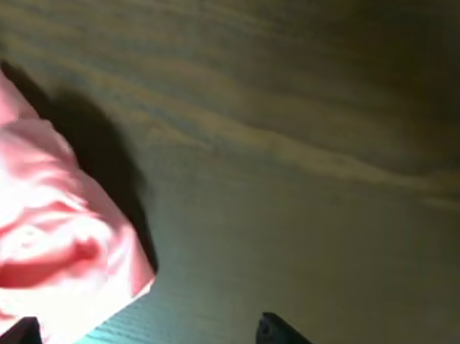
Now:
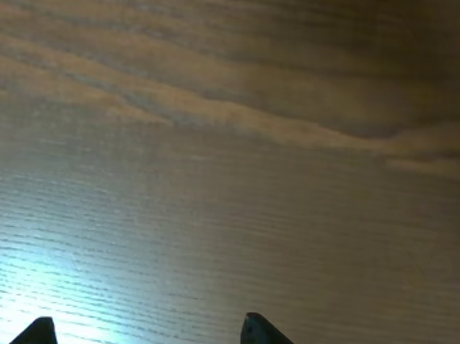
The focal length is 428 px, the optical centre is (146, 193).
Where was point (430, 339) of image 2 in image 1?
out of view
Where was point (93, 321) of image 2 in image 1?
[122, 338]
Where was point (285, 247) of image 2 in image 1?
[316, 276]
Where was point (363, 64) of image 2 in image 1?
[401, 103]
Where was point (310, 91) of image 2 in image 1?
[349, 125]
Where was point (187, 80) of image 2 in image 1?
[230, 108]
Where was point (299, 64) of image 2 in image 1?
[339, 99]
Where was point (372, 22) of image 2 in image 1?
[412, 63]
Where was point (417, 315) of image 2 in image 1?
out of view
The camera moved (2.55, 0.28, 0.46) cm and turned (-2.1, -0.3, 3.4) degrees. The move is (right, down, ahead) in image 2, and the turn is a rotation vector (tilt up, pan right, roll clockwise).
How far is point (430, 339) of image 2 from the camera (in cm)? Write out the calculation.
In image 1: out of view, so can't triangulate
Estimated depth ≈ 28.0 cm
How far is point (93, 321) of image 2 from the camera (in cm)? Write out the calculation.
In image 1: (122, 338)
Lens distortion: small
Corrected for the turn = (122, 338) rotated by (2.1, 0.3, -3.4) degrees = (133, 322)
Disparity in x = 133 - 93 = 40 px
Pixels from centre = 133 - 146 = -13 px
Depth = (focal length · move right - pixels from centre · move ahead) / disparity = (428 · 2.55 - (-13) · 0.46) / 40 = (1091.4 - (-5.98)) / 40 = 1097.38 / 40 = 27.4 cm
